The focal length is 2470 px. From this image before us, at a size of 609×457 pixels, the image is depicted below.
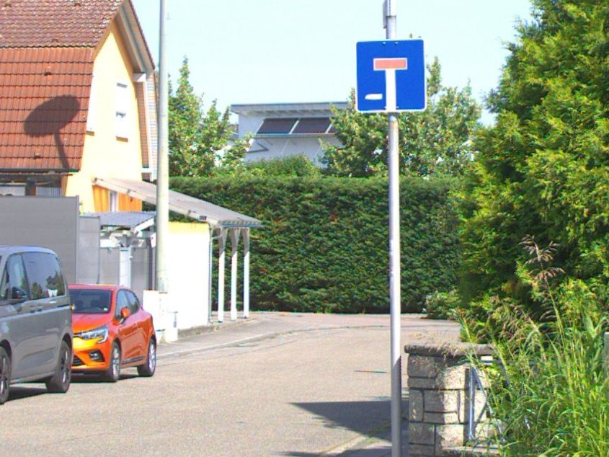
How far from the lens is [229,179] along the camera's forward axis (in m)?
76.9

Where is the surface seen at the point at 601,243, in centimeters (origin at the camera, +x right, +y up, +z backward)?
(207, -10, -1716)

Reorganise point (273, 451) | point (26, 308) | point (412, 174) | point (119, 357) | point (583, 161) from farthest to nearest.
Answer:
point (412, 174)
point (119, 357)
point (26, 308)
point (273, 451)
point (583, 161)

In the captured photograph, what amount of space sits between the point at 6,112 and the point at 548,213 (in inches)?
1691

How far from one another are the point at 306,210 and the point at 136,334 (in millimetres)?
40859

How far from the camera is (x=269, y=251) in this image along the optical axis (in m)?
67.7

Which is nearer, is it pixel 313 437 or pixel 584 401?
pixel 584 401

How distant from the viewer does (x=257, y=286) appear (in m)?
65.8

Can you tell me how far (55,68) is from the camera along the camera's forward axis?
59875 millimetres

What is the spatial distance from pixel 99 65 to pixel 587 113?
42.9m

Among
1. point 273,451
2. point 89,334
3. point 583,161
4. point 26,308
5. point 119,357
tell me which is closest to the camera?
point 583,161

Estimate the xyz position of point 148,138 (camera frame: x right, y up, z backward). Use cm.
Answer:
(-416, 238, -6609)

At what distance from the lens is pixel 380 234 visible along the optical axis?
7605 centimetres

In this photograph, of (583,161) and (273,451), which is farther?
(273,451)

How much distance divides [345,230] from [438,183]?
10.7 ft

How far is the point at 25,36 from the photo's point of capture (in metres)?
60.8

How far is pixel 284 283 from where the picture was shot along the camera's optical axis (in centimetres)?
7696

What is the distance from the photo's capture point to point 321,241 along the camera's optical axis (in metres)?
76.5

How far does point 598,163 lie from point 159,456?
202 inches

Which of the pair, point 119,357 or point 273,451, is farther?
point 119,357

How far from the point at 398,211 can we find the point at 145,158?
1260 cm

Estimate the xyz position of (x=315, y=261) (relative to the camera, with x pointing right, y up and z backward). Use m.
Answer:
(0.33, -1.01, -76.58)

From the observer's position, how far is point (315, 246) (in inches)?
3013
